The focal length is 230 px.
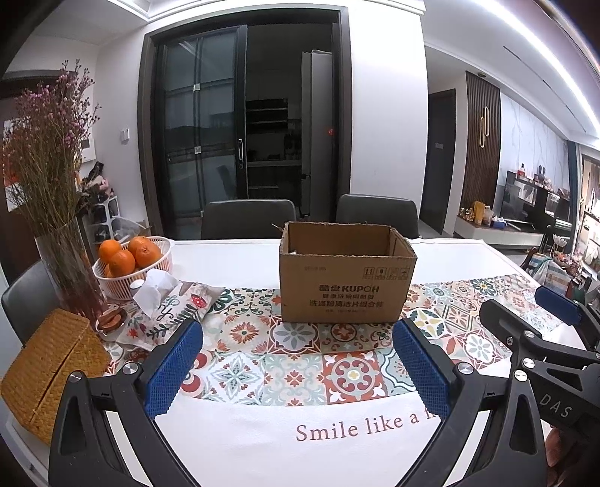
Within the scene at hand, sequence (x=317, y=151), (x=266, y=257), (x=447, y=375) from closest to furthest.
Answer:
1. (x=447, y=375)
2. (x=266, y=257)
3. (x=317, y=151)

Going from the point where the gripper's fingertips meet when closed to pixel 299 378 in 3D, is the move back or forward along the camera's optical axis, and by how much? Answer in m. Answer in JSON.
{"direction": "forward", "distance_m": 0.185}

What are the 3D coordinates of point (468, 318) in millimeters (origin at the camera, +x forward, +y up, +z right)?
(401, -143, 386)

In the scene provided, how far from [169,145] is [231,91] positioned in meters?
0.61

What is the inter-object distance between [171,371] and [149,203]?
185.8 cm

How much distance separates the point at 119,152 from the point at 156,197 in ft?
1.74

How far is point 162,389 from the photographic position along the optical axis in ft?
0.22

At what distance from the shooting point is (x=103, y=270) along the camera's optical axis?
0.49m

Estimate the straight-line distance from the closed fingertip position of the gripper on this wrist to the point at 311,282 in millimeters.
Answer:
246

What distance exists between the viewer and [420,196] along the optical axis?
1533mm

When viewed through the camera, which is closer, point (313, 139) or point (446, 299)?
point (446, 299)

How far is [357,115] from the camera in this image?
1.27 m

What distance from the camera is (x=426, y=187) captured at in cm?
318.8

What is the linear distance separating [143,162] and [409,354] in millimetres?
1898

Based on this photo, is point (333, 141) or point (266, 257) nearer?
point (266, 257)

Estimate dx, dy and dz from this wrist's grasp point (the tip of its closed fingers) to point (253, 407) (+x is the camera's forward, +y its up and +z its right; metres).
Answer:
(0.137, -0.178, -0.061)

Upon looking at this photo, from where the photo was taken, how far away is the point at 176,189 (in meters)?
1.58

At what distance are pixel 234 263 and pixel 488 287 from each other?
0.75m

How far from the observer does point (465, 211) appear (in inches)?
87.70

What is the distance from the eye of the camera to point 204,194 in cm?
161.9

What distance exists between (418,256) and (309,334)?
469 millimetres

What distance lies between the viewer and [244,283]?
54.3cm

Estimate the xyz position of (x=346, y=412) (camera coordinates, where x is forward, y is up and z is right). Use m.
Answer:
(0.259, -0.217, 0.068)

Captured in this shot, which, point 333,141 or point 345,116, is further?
point 333,141

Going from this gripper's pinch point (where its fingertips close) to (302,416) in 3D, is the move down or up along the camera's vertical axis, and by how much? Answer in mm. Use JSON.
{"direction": "down", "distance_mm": 184}

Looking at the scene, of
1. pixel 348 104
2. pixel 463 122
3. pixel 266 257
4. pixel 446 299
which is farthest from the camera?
pixel 463 122

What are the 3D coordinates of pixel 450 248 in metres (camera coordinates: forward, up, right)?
(0.724, 0.025, 0.573)
